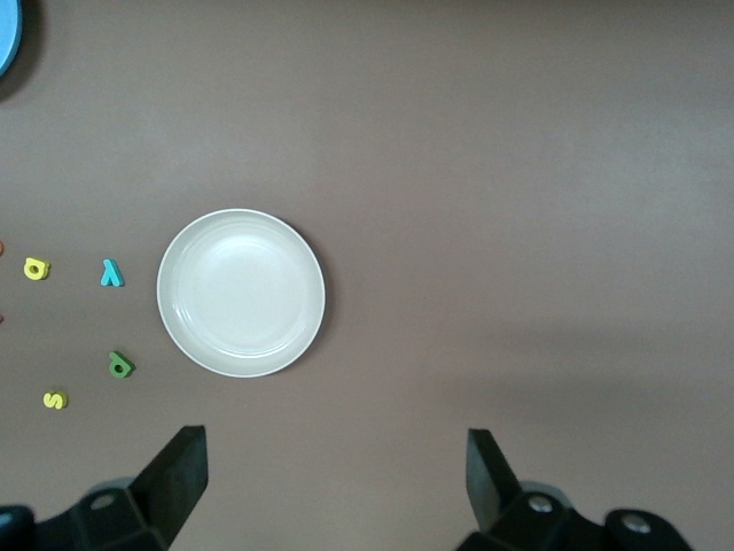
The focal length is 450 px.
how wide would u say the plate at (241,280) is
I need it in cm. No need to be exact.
20 cm or so.
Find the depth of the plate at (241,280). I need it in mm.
The camera is 533 mm from the plate at (241,280).
